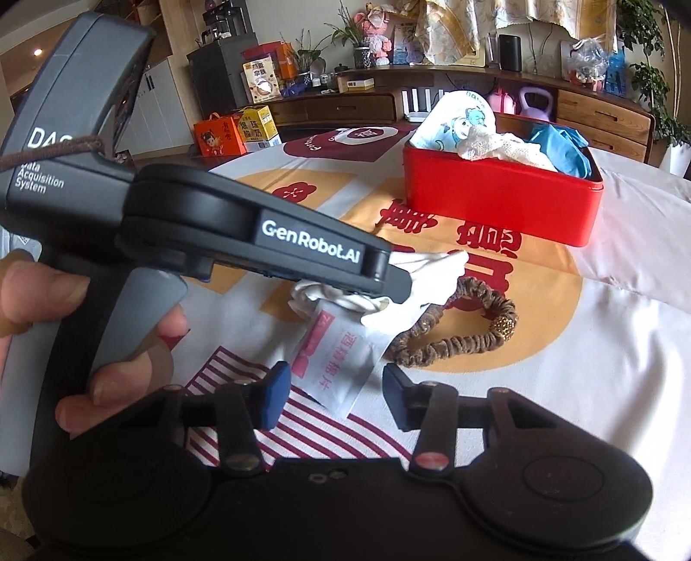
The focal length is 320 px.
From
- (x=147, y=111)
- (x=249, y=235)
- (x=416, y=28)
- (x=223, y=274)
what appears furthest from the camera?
(x=147, y=111)

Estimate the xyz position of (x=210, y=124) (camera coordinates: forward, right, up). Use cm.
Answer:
(201.7, -95.8, 126.2)

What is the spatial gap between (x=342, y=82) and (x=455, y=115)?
1.637 metres

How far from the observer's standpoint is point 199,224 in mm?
73

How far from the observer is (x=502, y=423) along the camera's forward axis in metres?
0.068

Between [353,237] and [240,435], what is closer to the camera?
[240,435]

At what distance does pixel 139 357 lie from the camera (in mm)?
103

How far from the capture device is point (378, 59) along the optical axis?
4.923 feet

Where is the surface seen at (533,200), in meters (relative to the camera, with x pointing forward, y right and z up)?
(0.216, 0.156, 0.076)

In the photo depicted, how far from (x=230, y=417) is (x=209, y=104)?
267.0 centimetres

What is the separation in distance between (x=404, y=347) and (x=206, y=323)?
5.72 inches

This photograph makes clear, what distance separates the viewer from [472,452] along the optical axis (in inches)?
5.12

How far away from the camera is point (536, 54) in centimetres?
109.7

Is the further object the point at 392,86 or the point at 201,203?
the point at 392,86

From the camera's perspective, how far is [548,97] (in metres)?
1.035

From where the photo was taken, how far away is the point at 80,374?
8.6cm

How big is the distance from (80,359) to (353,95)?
1831mm
